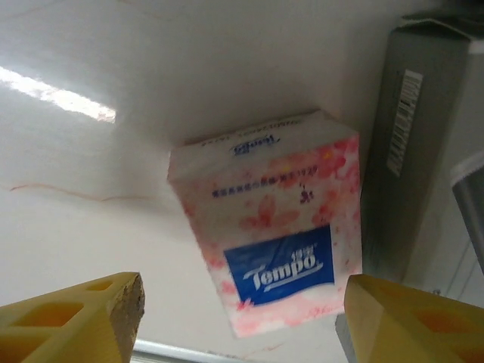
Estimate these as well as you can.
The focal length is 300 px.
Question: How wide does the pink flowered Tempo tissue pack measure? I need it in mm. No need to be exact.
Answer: About 48 mm

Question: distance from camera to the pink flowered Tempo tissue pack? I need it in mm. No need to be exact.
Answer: About 80 mm

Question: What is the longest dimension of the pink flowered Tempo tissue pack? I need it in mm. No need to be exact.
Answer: About 72 mm

